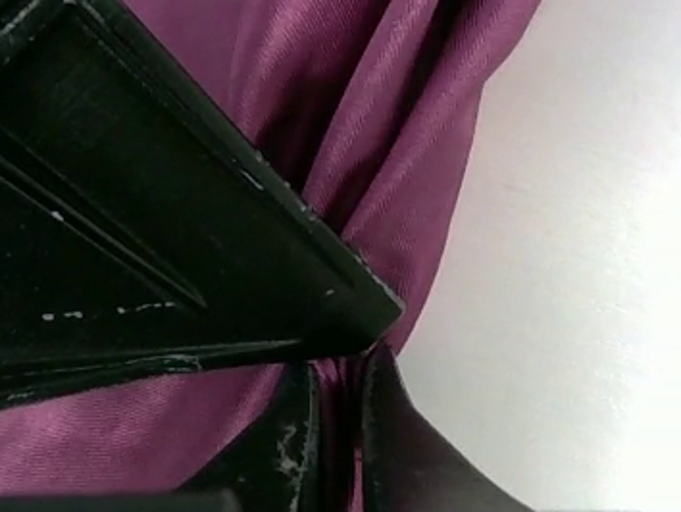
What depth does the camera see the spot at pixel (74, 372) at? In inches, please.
4.3 in
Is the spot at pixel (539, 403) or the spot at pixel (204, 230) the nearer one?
the spot at pixel (204, 230)
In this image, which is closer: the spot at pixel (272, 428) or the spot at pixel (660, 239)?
the spot at pixel (272, 428)
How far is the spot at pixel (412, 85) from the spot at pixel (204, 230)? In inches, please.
2.1 in
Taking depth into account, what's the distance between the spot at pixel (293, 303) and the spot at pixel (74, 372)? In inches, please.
1.4 in
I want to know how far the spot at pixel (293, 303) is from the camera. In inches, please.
4.9 in
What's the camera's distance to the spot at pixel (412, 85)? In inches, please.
5.5 in
